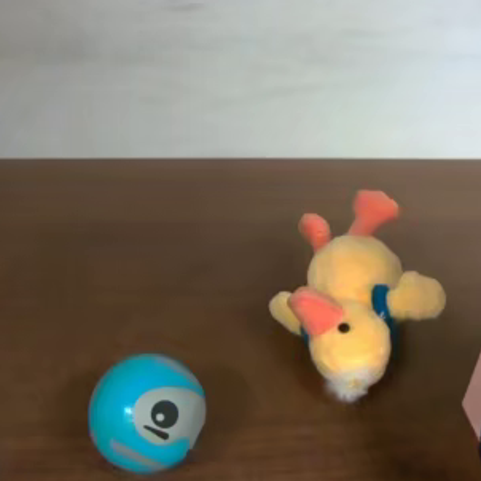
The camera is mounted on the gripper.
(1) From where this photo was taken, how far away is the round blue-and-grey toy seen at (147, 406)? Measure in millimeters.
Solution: 243
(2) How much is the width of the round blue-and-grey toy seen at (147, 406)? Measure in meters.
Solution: 0.056
